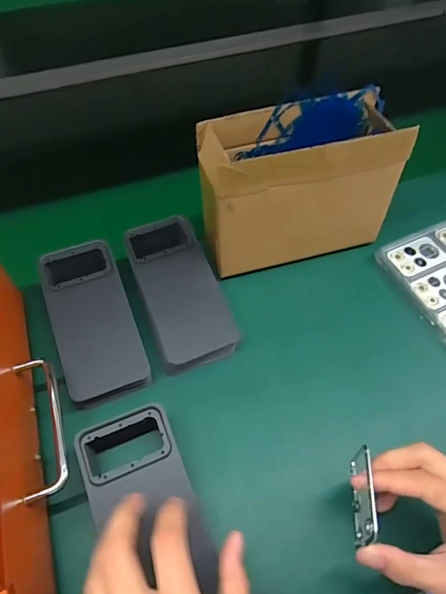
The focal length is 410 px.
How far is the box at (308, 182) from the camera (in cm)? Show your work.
Endpoints: (195, 137), (417, 137)
True span ≈ 23.0 cm
Apparent span = 417 - 195 = 222 px
Depth = focal length × true span / apparent span = 410 × 23.0 / 222 = 42.5 cm
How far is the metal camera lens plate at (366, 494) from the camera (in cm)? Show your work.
Endpoints: (360, 447), (367, 545)
True span ≈ 6.8 cm
Apparent span = √((367 - 360)² + (545 - 447)²) = 98 px
Depth = focal length × true span / apparent span = 410 × 6.8 / 98 = 28.4 cm
